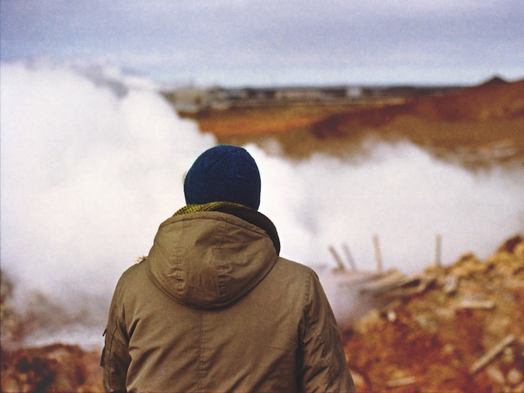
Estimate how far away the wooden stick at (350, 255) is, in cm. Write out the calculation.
Edge pixels: (343, 243), (354, 270)
Physical span ≈ 39.0 cm
Span in pixels = √((354 − 343)² + (270 − 243)²) = 29 px
Focal length ≈ 490 px
Distance from the camera = focal length × physical span / span in pixels = 490 × 39.0 / 29 = 659.0 cm
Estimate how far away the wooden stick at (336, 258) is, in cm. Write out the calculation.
Edge pixels: (330, 245), (343, 271)
Physical span ≈ 36.1 cm
Span in pixels = √((343 − 330)² + (271 − 245)²) = 29 px
Distance from the camera = focal length × physical span / span in pixels = 490 × 36.1 / 29 = 610.0 cm
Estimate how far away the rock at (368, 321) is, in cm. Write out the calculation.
Edge pixels: (353, 331), (380, 313)
Physical span ≈ 37.0 cm
Span in pixels = √((380 − 353)² + (331 − 313)²) = 32 px
Distance from the camera = focal length × physical span / span in pixels = 490 × 37.0 / 32 = 566.6 cm
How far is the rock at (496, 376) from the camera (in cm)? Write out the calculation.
Edge pixels: (488, 367), (504, 383)
Physical span ≈ 23.6 cm
Span in pixels = √((504 − 488)² + (383 − 367)²) = 23 px
Distance from the camera = focal length × physical span / span in pixels = 490 × 23.6 / 23 = 502.8 cm
